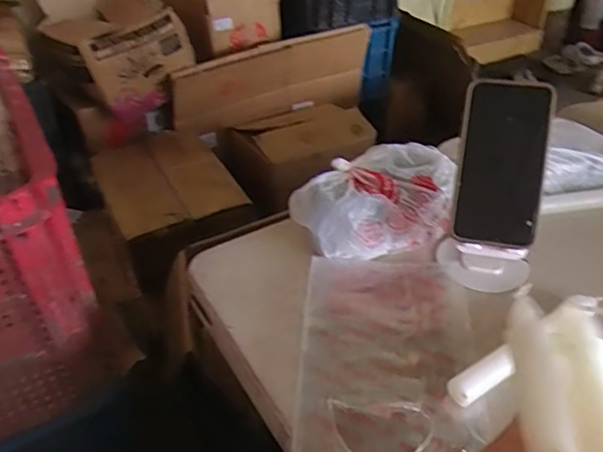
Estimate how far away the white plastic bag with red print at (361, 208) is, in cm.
60.6
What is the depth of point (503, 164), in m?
0.510
